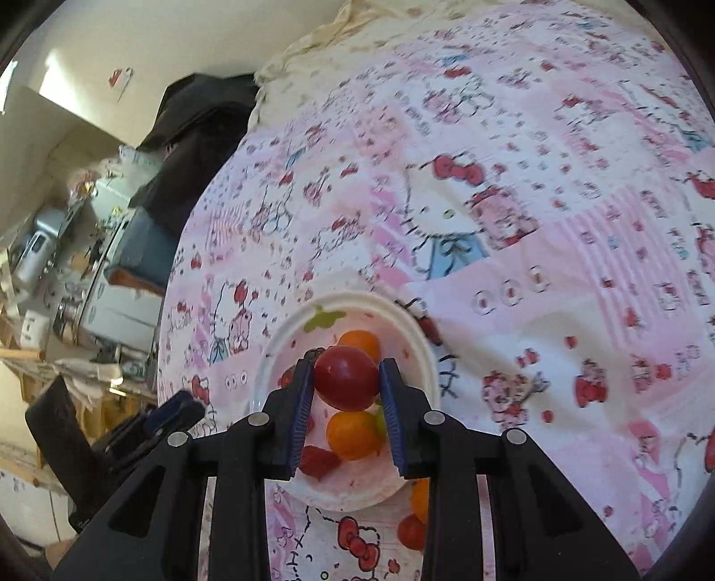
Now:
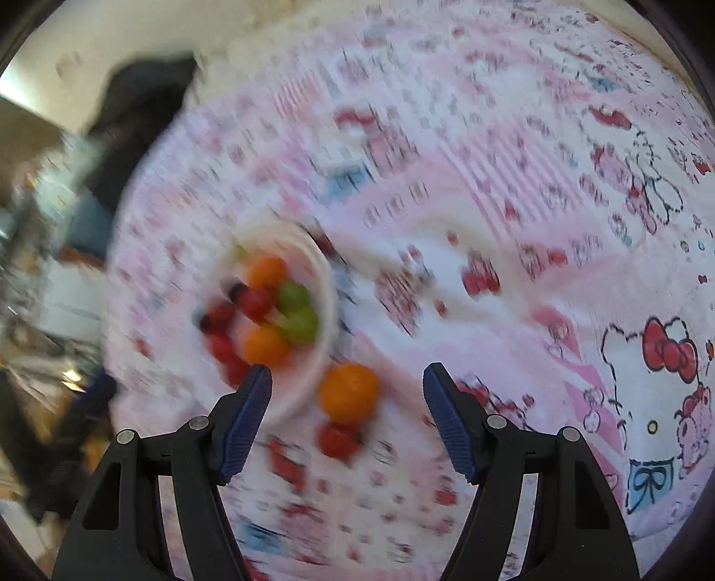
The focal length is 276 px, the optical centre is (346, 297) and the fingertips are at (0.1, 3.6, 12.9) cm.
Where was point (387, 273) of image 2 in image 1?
[498, 374]
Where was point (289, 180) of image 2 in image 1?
[379, 238]
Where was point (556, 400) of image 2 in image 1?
[630, 511]
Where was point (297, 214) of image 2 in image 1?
[393, 285]
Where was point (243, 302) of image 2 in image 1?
[325, 375]
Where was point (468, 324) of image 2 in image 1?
[569, 432]
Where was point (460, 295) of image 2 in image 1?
[567, 403]
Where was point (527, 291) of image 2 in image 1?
[630, 403]
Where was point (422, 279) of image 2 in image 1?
[535, 385]
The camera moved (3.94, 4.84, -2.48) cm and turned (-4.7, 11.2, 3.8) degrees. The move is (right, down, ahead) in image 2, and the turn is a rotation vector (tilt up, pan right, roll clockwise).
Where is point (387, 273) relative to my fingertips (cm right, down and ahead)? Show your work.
Same point in image 1: (498, 374)
Lens distortion: too large to triangulate
Estimated depth ≈ 20.4 cm
Right of the camera = (x − centre x) × depth / focal length = (387 − 346) × 20.4 / 276 = 3.0 cm
Down from the camera = (y − centre y) × depth / focal length = (273 − 297) × 20.4 / 276 = -1.8 cm
Offset = (right, down, depth) − fingertips = (3.0, -1.8, 20.4) − (0.1, 3.6, 12.9) = (2.9, -5.4, 7.5) cm
Between the fingers? no
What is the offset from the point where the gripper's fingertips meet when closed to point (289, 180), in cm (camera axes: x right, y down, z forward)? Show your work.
Same point in image 1: (379, 238)
Lens distortion: too large to triangulate
Estimated depth ≈ 26.3 cm
Right of the camera ≈ -5.9 cm
Down from the camera ≈ -12.0 cm
Offset = (right, down, depth) − fingertips = (-5.9, -12.0, 26.3) − (0.1, 3.6, 12.9) = (-6.0, -15.6, 13.4) cm
Between the fingers? no
